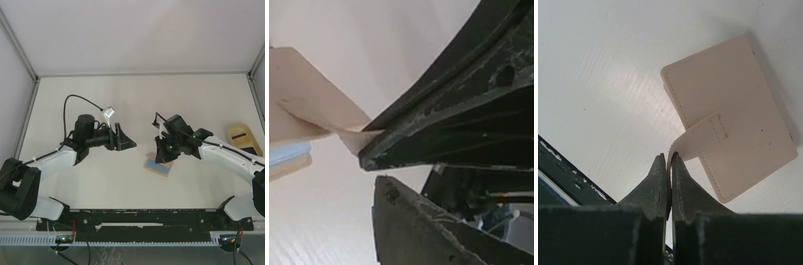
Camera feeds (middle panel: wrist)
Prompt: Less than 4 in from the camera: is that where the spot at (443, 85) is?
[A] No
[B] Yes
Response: A

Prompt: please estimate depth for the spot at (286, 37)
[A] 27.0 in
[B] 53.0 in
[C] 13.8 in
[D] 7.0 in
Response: C

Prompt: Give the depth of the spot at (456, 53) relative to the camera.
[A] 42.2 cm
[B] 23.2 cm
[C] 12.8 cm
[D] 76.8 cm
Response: B

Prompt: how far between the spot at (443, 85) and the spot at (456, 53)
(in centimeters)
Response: 1.4 cm.

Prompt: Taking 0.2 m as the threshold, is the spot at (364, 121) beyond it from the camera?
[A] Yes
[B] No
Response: A

